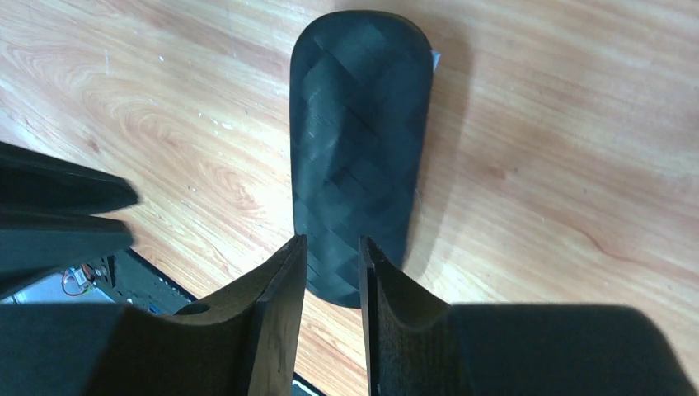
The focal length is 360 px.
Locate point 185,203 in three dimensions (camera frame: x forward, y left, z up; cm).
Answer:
(31.1, 14.2, -0.6)

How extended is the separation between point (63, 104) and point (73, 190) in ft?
1.007

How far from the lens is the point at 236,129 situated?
0.798ft

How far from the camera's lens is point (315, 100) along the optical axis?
0.494 ft

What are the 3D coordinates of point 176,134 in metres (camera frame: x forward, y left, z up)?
(0.278, 0.134, 0.049)

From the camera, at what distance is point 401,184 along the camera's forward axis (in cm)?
16.6

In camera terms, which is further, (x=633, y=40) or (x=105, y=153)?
(x=105, y=153)

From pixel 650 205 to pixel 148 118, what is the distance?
0.327 m

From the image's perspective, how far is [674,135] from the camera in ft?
0.431

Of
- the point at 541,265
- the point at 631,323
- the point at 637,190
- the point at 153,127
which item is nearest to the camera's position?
the point at 631,323

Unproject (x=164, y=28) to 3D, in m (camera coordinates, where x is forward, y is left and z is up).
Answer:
(0.238, 0.123, 0.114)

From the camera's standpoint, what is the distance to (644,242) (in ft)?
0.492

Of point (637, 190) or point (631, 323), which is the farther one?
point (637, 190)

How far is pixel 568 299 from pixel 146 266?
0.410 metres

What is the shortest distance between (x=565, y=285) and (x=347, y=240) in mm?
110

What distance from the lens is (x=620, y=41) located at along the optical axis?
128 millimetres

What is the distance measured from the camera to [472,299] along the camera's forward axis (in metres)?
0.204

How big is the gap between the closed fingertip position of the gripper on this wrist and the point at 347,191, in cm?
2.8

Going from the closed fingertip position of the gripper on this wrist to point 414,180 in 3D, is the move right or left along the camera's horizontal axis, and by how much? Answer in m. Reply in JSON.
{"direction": "right", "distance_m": 0.038}

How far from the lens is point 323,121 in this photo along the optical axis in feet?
0.501

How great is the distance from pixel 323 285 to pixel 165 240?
234 millimetres

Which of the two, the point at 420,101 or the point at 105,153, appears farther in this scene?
the point at 105,153

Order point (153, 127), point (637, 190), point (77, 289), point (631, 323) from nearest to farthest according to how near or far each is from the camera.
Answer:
point (631, 323)
point (637, 190)
point (153, 127)
point (77, 289)

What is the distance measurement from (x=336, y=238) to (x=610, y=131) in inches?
4.95

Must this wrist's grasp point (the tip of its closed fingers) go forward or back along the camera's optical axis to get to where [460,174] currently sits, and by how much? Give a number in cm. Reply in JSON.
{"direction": "forward", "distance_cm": 2.9}

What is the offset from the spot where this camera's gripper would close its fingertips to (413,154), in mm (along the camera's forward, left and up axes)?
(11, -36, 38)

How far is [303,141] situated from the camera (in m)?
0.162
